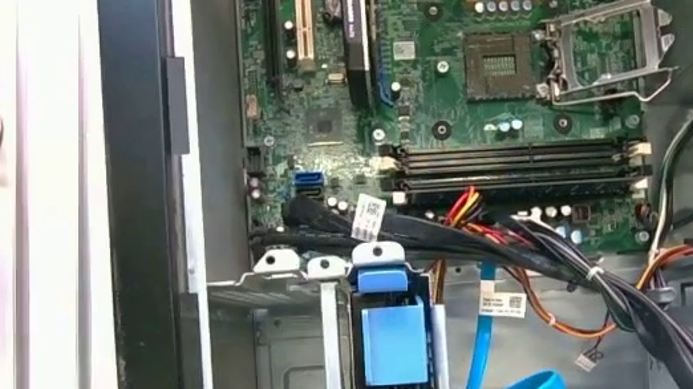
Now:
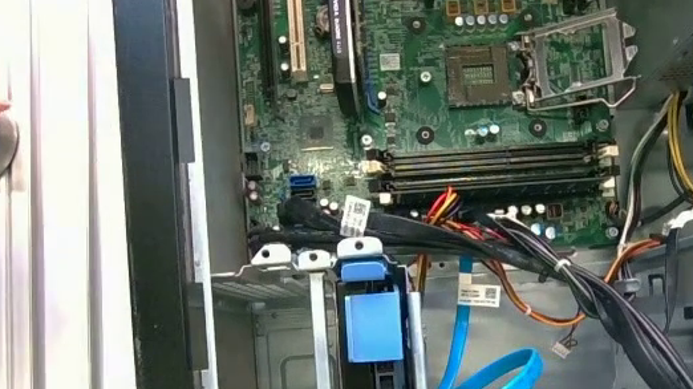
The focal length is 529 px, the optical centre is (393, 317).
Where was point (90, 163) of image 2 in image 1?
[81, 158]
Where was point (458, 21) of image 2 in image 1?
[478, 8]
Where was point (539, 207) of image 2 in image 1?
[565, 209]
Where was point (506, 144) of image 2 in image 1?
[529, 140]
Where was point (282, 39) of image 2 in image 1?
[288, 24]
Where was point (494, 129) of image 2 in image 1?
[516, 124]
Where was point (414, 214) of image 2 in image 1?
[430, 215]
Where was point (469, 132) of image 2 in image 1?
[489, 127]
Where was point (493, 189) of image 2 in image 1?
[515, 189]
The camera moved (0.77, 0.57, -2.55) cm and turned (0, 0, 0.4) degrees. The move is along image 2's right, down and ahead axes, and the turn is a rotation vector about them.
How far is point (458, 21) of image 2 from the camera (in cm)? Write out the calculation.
In image 1: (478, 8)
Lens distortion: small
Corrected for the turn = (478, 8) rotated by (0, 0, -0.4) degrees = (476, 7)
Disparity in x = 476 - 458 = 18 px
Pixels from centre = 476 - 393 = 83 px
Depth = (focal length * move right - pixels from centre * move ahead) / disparity = (529 * 0.77 - 83 * (-2.55)) / 18 = (407.33 - (-211.65)) / 18 = 618.98 / 18 = 34.4 cm
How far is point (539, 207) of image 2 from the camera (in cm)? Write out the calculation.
In image 1: (565, 209)
Lens distortion: small
Corrected for the turn = (565, 209) rotated by (0, 0, -0.4) degrees = (564, 208)
Disparity in x = 564 - 539 = 25 px
Pixels from centre = 564 - 393 = 171 px
Depth = (focal length * move right - pixels from centre * move ahead) / disparity = (529 * 0.77 - 171 * (-2.55)) / 25 = (407.33 - (-436.05)) / 25 = 843.38 / 25 = 33.7 cm
